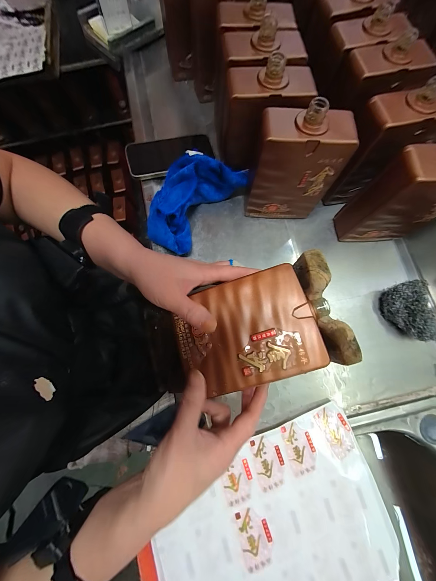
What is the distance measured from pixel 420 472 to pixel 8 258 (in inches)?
60.09

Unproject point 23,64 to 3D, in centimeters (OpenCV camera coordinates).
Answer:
(-54.4, -63.3, 60.2)

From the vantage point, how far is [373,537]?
275mm

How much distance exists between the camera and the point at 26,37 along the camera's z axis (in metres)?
0.651

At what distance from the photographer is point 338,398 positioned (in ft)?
1.053

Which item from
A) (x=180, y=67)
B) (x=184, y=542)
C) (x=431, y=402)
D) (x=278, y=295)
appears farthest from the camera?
(x=180, y=67)

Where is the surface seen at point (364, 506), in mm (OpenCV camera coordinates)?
(193, 284, 283)

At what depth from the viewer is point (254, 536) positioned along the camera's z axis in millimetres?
269

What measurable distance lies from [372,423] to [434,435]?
9.0 cm

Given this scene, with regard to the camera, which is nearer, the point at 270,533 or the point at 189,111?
the point at 270,533

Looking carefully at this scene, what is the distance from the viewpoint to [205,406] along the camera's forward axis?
24.7 cm

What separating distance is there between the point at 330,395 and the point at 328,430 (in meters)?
0.047

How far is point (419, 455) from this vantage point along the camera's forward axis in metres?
0.945

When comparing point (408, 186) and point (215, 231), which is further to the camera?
point (215, 231)

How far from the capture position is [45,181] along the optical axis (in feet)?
0.914

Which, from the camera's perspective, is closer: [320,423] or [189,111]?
[320,423]

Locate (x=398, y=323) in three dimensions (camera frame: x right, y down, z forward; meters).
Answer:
(0.278, 0.051, 0.331)

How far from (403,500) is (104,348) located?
1390mm

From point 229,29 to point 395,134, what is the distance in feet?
0.853

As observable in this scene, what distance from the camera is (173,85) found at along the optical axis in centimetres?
45.4

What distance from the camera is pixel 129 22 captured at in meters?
0.421

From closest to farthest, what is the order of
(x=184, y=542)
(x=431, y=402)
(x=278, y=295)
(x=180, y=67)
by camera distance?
(x=278, y=295)
(x=184, y=542)
(x=431, y=402)
(x=180, y=67)

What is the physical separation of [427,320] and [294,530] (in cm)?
33.3
